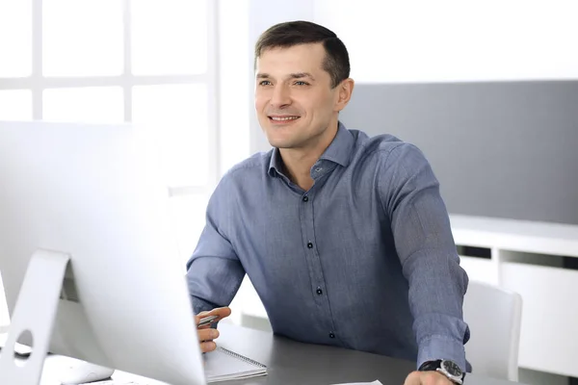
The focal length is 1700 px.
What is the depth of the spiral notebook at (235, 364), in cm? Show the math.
Edges: (204, 372), (265, 365)
Real size ≈ 10.2 cm
Size in pixels = √((265 - 204)² + (372 - 365)²) = 61 px
Distance = focal length × real size / size in pixels = 1700 × 10.2 / 61 = 284.3 cm
